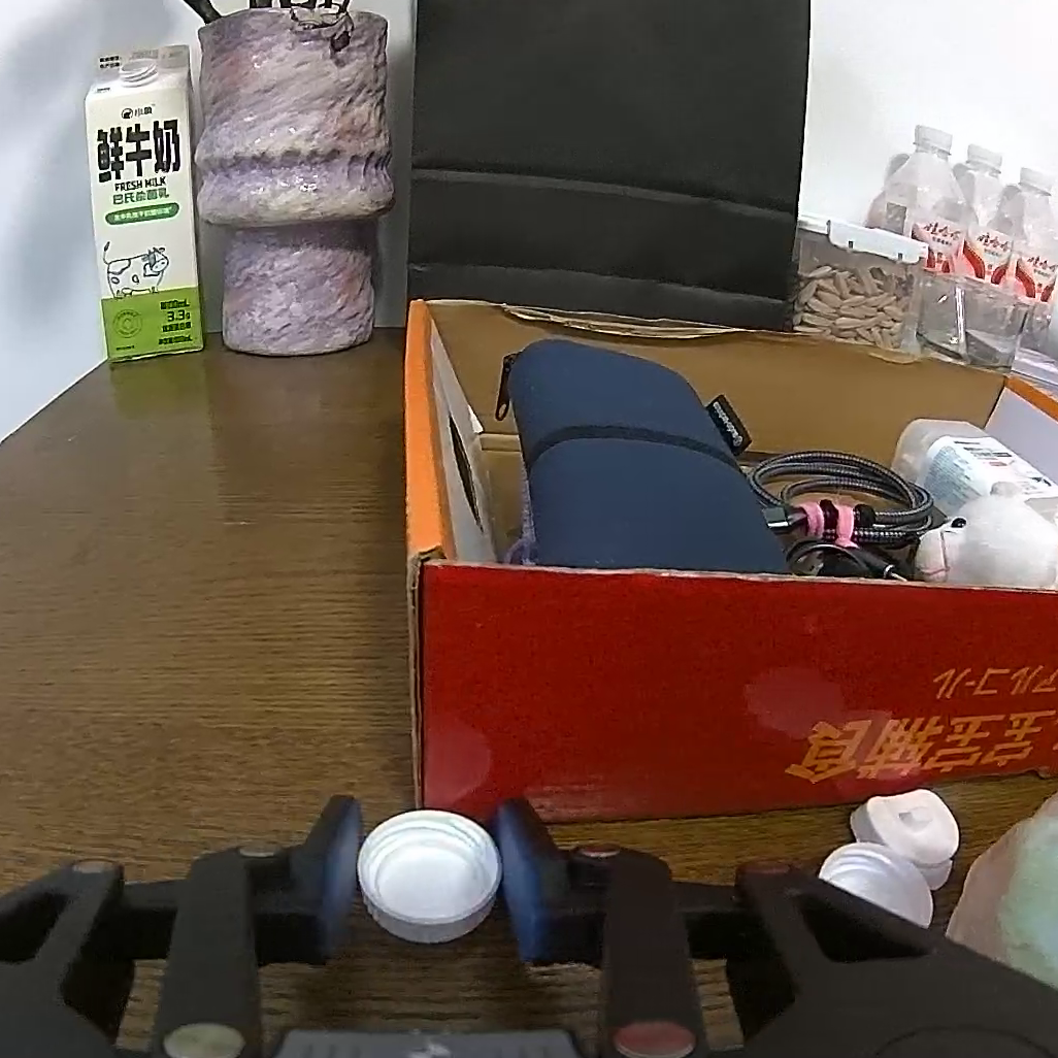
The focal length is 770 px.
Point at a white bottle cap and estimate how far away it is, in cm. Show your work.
Location: (429, 873)
Opposite edges: (430, 809), (430, 944)
Apparent size = 944 - 809 = 135 px
Real size ≈ 2.4 cm
Depth = focal length * real size / apparent size = 770 * 2.4 / 135 = 13.7 cm
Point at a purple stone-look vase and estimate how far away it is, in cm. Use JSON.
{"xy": [295, 188], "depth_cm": 41.3}
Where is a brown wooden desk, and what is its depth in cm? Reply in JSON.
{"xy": [78, 610], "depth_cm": 24.7}
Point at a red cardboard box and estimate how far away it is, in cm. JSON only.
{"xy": [749, 693], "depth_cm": 14.7}
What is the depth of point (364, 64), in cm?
39.0
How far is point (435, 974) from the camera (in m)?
0.144
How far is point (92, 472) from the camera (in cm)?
34.2
